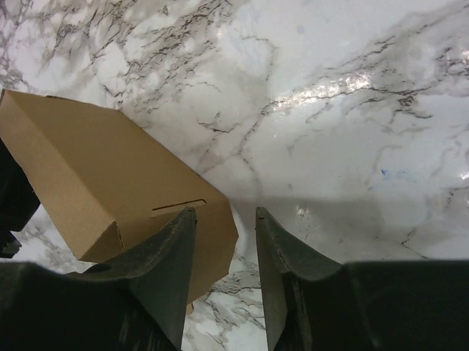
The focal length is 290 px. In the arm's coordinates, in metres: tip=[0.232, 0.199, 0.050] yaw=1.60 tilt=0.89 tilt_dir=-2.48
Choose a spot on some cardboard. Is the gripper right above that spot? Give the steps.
Cardboard: at (108, 184)
Spot straight below the gripper: (261, 199)
Gap right in the picture ≈ -0.044 m
Gap up in the picture ≈ 0.017 m
Picture right, in the arm's axes = (cos(yaw), sin(yaw)) = (cos(1.60), sin(1.60)) = (-0.029, 1.000)
Picture up, in the arm's axes = (-sin(yaw), cos(yaw)) = (-1.000, -0.029)
Move = gap right * picture right + gap up * picture up = -0.044 * (-0.029, 1.000) + 0.017 * (-1.000, -0.029) = (-0.016, -0.044) m
Goal = tip + move = (0.232, 0.199) + (-0.016, -0.044) = (0.216, 0.155) m
Length of the move = sqrt((-0.016)^2 + (-0.044)^2) = 0.047 m
Lined up (within 0.02 m)? 0.047 >= 0.02, so no
